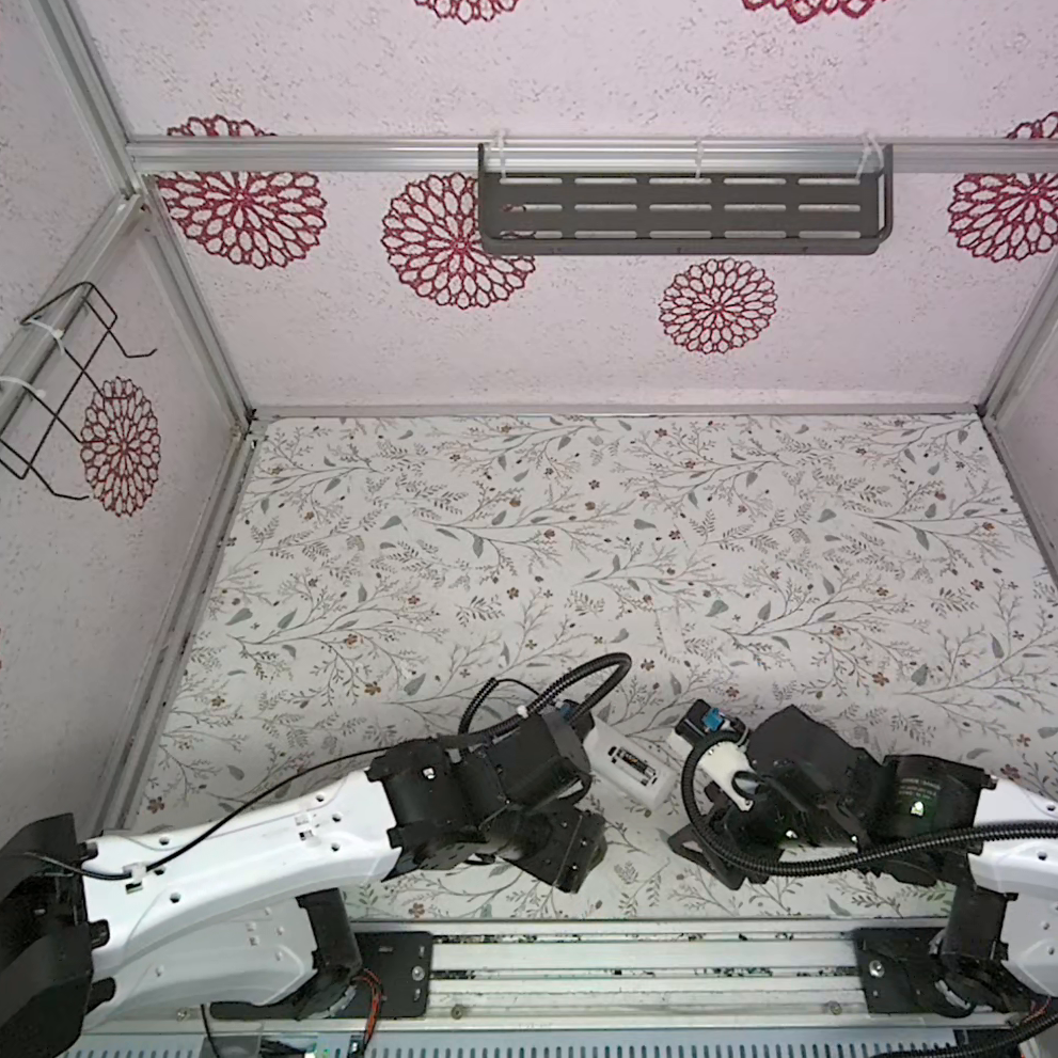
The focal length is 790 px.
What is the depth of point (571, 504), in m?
1.126
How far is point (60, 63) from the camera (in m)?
0.844
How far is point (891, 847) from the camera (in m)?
0.565
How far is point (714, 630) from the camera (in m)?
1.000
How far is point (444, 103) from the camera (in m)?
0.916
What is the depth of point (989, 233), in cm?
106.0
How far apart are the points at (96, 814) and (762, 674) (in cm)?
78.3
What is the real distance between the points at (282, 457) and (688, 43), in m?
0.777
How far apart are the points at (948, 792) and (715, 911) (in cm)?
33.4
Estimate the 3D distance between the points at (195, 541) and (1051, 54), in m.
1.240
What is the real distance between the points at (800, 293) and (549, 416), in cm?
41.1
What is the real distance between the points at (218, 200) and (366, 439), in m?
0.378
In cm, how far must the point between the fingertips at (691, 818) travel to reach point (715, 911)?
10.9
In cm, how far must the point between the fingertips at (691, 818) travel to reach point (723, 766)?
11.3
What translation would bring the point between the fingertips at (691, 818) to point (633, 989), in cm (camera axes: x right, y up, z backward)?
-5.7, -15.2, 2.2
